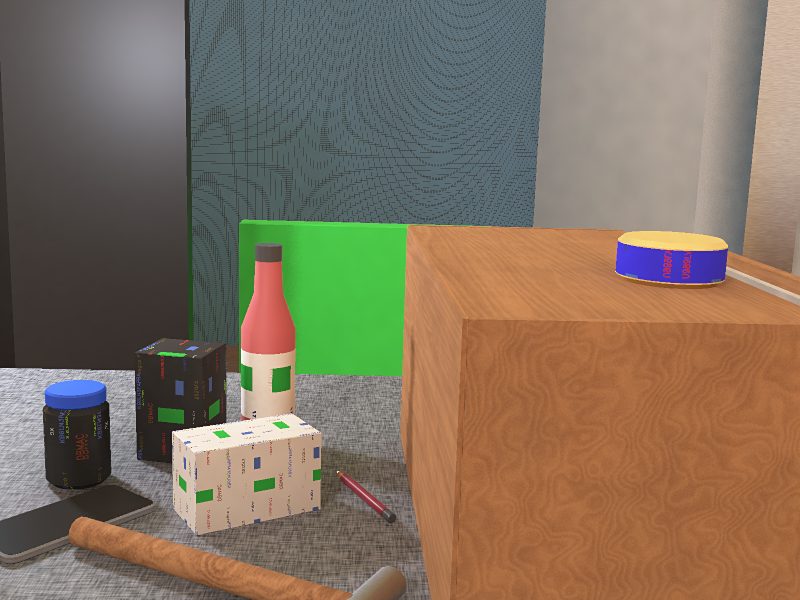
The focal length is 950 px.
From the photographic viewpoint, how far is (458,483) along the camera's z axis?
0.62 meters

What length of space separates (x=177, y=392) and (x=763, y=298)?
1.952 ft

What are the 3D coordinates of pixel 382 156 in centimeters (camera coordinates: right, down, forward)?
(-7.8, -63.6, 419.7)

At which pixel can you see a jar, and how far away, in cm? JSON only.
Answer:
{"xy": [76, 434], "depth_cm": 92.4}

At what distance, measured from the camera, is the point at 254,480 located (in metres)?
0.87

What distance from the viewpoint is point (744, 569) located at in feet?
2.09

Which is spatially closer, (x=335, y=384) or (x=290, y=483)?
(x=290, y=483)

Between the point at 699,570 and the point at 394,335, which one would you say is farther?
the point at 394,335

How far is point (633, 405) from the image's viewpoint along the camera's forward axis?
0.61m

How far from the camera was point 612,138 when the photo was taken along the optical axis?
422.8cm

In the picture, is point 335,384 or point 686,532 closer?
point 686,532

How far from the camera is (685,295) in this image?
699mm

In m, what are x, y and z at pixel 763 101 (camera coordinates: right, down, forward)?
(1.235, -0.674, 3.216)

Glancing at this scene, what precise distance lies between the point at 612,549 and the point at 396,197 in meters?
3.70

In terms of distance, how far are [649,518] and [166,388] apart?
0.56 metres

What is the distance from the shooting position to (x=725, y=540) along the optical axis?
0.63 metres

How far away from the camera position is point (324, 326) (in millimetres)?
2841

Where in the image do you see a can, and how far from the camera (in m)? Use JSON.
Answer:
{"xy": [671, 259], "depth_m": 0.719}

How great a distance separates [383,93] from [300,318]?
5.372ft
